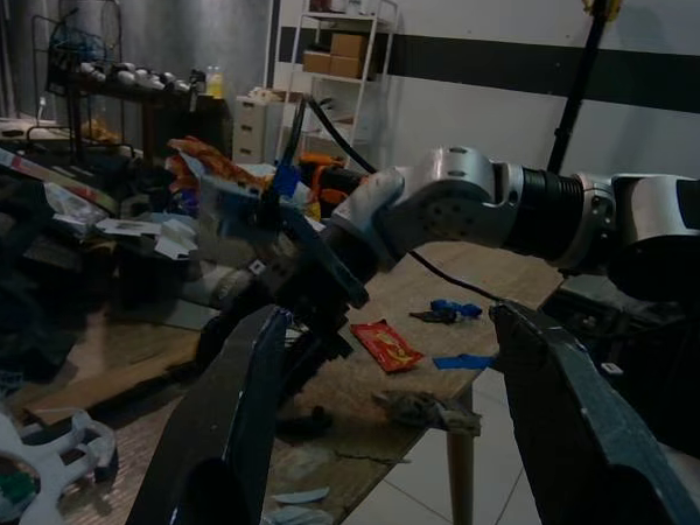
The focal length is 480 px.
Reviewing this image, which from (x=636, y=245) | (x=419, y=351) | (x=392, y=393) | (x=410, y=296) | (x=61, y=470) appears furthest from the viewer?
(x=410, y=296)

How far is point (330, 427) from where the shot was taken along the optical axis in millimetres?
323

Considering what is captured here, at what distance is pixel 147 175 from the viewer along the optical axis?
2.111 feet

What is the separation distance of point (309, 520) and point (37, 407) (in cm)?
18.1

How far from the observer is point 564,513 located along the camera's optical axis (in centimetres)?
7.4

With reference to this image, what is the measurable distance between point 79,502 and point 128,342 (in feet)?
0.515

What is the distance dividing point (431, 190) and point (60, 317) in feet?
1.070

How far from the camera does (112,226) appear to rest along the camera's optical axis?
0.394 m

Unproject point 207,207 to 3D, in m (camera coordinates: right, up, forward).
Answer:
(-0.077, 0.030, 0.252)

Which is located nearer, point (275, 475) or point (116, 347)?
point (275, 475)

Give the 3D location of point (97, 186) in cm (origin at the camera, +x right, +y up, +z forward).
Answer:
(-32.5, 9.8, 60.4)

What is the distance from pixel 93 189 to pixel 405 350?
409 millimetres

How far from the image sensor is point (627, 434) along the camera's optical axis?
66mm

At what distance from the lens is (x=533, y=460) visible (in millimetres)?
86

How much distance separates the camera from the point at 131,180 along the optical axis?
61.9cm

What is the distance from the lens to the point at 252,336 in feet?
0.290

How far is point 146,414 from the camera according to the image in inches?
12.13

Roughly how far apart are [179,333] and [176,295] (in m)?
0.065

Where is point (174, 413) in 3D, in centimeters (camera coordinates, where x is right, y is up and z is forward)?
(-2.7, -2.3, 7.3)

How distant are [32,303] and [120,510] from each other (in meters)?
0.181

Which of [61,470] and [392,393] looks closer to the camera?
[61,470]

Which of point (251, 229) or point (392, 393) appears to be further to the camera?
point (392, 393)

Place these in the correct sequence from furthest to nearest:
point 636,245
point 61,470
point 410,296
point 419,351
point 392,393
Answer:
point 410,296 → point 419,351 → point 392,393 → point 636,245 → point 61,470
